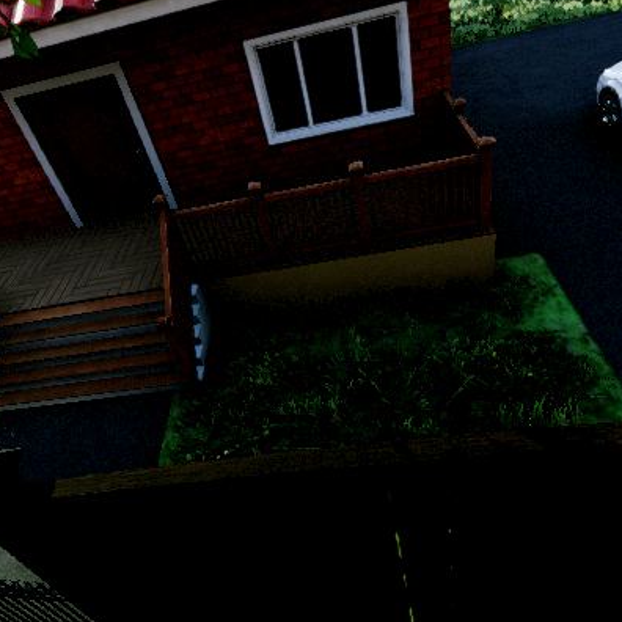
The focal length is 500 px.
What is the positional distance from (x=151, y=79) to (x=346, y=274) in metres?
3.64

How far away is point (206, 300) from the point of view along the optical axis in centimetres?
631

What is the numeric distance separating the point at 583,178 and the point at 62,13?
7191 mm

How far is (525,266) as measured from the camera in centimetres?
635

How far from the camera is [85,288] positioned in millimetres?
6445

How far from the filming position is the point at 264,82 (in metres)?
6.41

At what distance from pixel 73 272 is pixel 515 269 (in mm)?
5853

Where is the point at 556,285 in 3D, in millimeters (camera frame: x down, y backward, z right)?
(-335, -6035, 2797)

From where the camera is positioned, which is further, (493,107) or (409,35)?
(493,107)

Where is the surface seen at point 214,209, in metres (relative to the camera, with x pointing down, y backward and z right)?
(-1.15, -5.48, -1.09)

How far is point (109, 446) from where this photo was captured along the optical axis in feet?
18.0

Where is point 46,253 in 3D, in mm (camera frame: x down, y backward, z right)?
(-902, -7339, -4069)

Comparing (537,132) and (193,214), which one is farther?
(537,132)

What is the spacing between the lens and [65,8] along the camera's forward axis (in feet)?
16.6

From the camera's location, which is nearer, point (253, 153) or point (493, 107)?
point (253, 153)

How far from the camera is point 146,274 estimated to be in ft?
21.0

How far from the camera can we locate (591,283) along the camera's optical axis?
5.95m

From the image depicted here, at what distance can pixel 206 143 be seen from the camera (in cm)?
693

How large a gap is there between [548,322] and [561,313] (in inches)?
7.9

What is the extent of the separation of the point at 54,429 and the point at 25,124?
4212 mm

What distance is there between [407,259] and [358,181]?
1.18m

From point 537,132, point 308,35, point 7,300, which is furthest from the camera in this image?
point 537,132

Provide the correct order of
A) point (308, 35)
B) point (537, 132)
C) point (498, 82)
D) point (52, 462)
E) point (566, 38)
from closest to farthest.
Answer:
point (52, 462), point (308, 35), point (537, 132), point (498, 82), point (566, 38)
